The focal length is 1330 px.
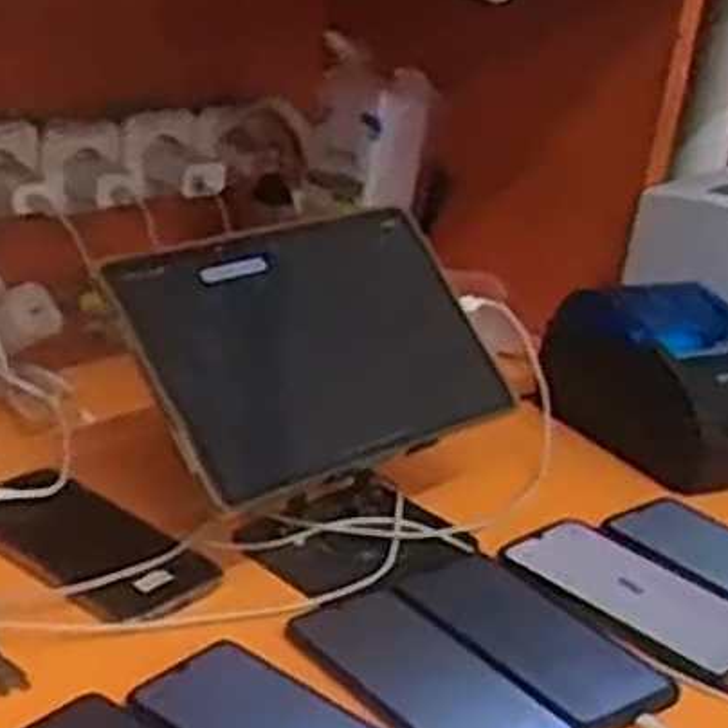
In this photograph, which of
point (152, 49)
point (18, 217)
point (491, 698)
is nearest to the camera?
point (491, 698)

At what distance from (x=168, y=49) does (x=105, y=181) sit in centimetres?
16.9

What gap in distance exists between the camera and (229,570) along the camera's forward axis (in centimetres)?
78.3

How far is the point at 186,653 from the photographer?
697 millimetres

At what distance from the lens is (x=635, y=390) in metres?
1.059

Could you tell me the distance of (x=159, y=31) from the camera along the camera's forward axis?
3.843ft

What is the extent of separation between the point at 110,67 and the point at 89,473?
487mm

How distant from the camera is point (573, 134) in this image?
3.890ft

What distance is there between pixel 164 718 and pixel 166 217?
0.526 meters

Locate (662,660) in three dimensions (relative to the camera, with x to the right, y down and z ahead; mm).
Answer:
(167, 167, 748)

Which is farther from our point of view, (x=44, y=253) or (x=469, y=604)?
(x=44, y=253)

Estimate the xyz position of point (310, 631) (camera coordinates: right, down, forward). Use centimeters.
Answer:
(-2.9, 14.7, 72.8)

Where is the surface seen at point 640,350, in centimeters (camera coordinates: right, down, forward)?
(21.4, -1.0, 103.9)

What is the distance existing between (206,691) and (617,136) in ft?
2.229

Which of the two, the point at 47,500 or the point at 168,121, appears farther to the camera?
the point at 168,121

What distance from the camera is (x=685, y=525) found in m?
0.873

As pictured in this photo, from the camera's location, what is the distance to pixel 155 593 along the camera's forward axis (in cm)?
76.1

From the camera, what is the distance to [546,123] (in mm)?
1221

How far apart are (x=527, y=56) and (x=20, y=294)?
1.581 feet

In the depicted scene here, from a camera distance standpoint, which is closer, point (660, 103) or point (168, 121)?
point (660, 103)

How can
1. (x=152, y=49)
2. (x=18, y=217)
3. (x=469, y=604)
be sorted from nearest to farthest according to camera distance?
(x=469, y=604) → (x=18, y=217) → (x=152, y=49)

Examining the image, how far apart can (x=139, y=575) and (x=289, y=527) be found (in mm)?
104

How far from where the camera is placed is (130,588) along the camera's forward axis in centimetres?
76.2
